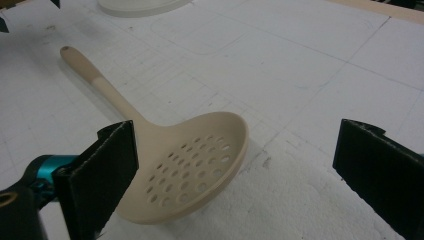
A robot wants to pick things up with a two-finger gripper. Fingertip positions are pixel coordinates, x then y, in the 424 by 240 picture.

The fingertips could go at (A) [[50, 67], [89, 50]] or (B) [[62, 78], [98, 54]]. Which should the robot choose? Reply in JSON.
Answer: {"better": "B", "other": "off_balance"}

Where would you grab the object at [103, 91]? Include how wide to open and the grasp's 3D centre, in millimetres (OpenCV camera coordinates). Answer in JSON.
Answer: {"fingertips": [[63, 79], [104, 59]], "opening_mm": 55, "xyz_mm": [-163, -65, 279]}

